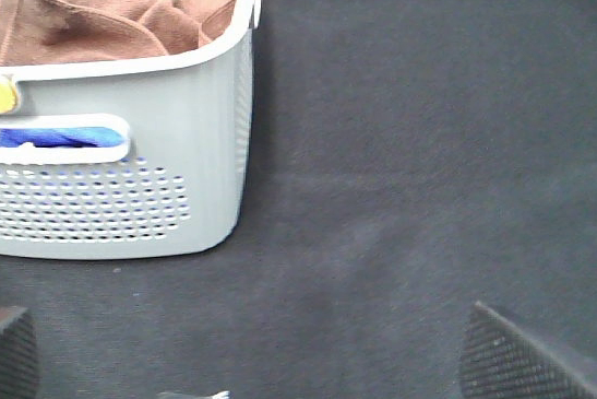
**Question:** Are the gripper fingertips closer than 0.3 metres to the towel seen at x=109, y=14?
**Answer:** No

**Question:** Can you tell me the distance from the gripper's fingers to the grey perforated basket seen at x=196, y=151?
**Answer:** Approx. 22.6 centimetres

